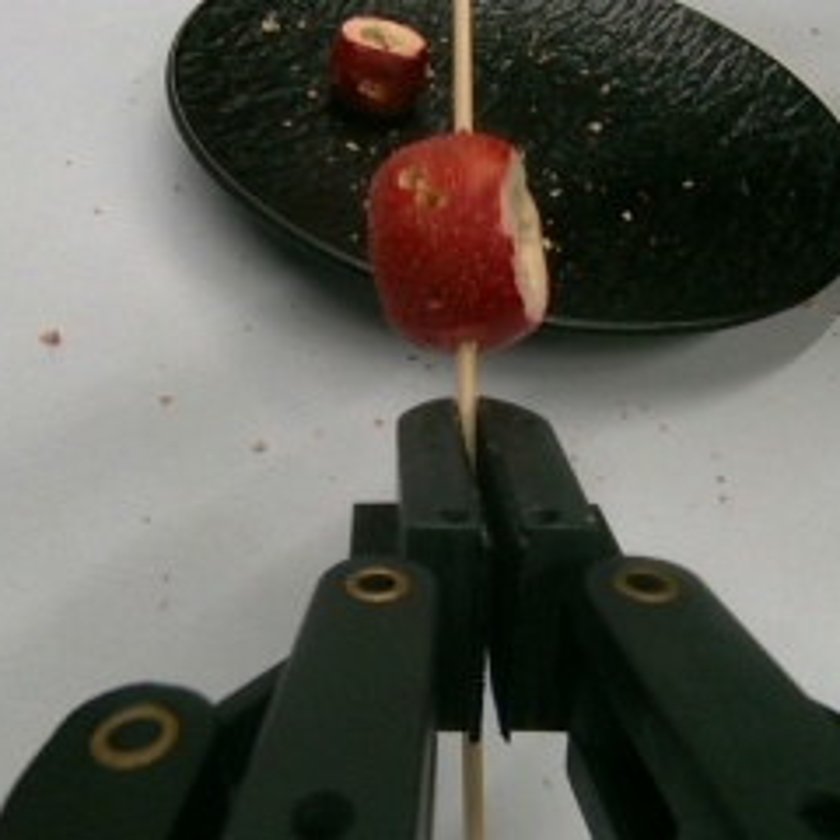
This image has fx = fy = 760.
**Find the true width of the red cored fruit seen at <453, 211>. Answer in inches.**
I'd estimate 0.8 in.

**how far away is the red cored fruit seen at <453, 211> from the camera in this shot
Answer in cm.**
That's 8.4 cm.

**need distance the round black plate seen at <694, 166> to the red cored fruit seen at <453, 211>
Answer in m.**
About 0.185 m apart.

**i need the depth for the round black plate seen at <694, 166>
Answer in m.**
The round black plate seen at <694, 166> sits about 0.237 m away.

